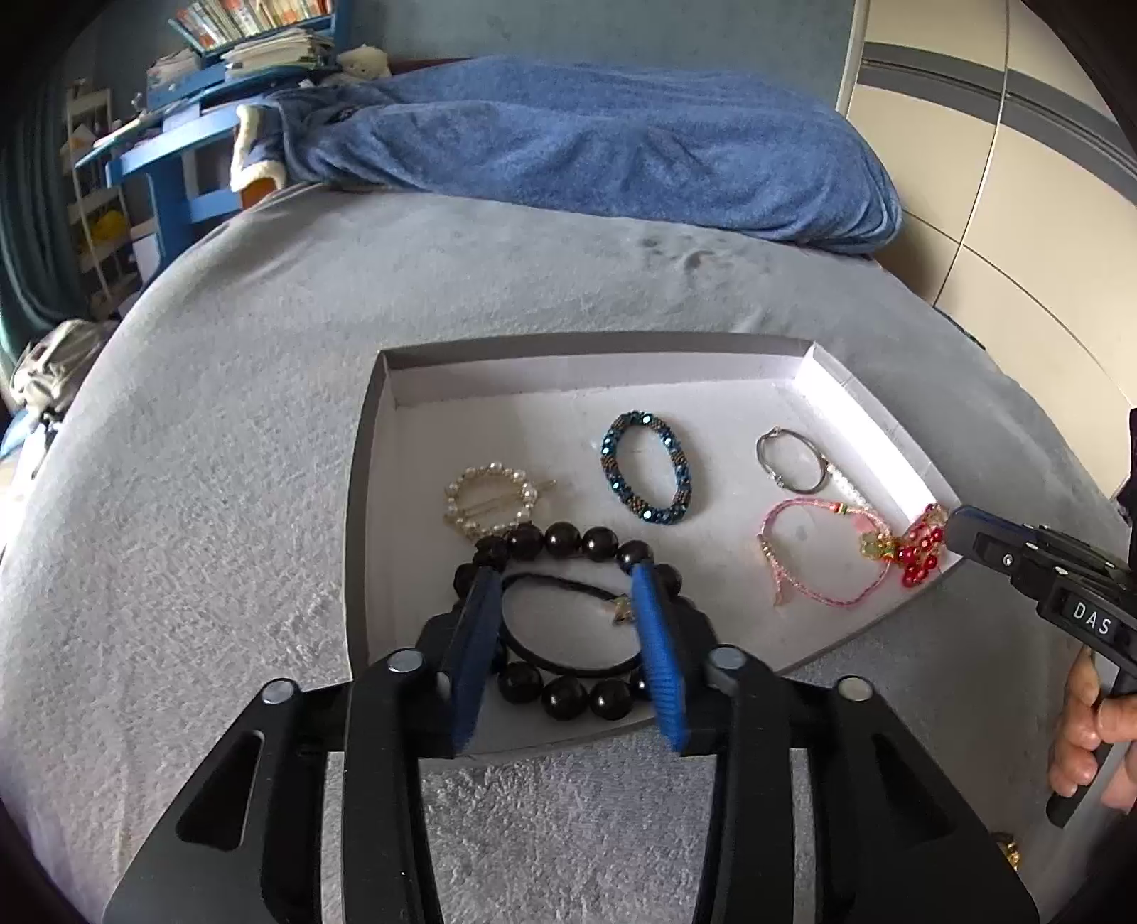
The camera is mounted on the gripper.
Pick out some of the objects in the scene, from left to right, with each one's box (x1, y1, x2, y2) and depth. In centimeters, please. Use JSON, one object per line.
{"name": "blue blanket", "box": [234, 57, 902, 253], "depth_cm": 65.8}
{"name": "white cardboard box", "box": [345, 332, 959, 758], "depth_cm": 24.0}
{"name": "pearl bracelet", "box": [444, 461, 539, 541], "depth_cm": 17.8}
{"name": "black bead bracelet", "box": [453, 522, 682, 721], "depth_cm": 12.8}
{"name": "black cord bracelet", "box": [500, 572, 642, 679], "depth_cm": 14.2}
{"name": "blue beaded bracelet", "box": [600, 411, 691, 525], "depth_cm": 19.4}
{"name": "pink string bracelet", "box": [757, 498, 893, 608], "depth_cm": 19.2}

